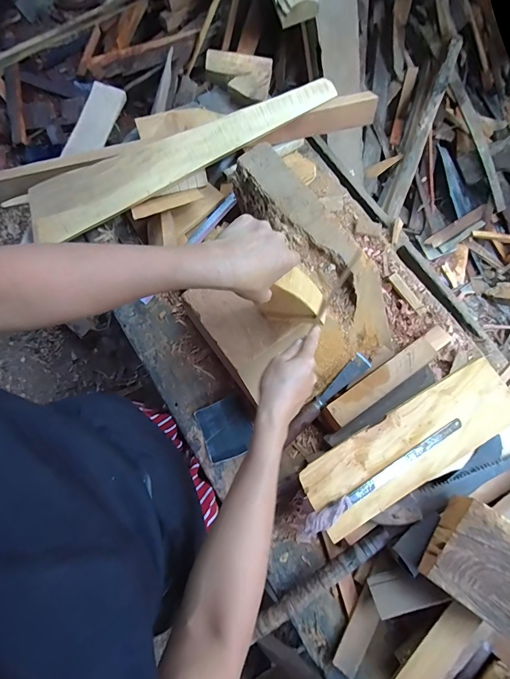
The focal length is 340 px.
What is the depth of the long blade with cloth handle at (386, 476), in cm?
57.3
